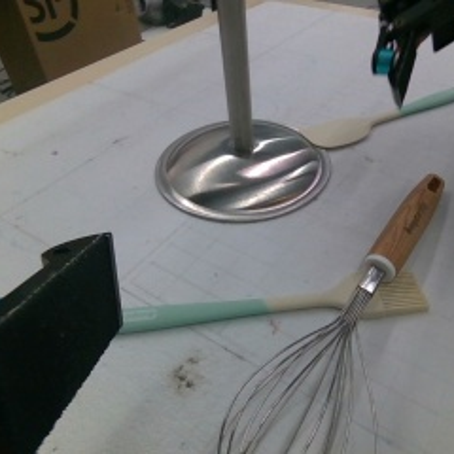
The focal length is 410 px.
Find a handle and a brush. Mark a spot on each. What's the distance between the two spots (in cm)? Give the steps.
Handle: at (392, 248), depth ≈ 24.9 cm
Brush: at (398, 299), depth ≈ 24.2 cm
Offset across the image ≈ 3.0 cm
Depth offset = 24.9 - 24.2 = 0.7 cm
Distance = √(offset across the image² + depth offset²) = √(3.0² + 0.7²) = 3.1 cm
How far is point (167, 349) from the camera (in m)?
0.224
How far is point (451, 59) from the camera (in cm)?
52.3
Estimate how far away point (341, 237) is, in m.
0.288
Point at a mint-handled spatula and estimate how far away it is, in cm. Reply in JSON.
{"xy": [333, 135], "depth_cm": 38.3}
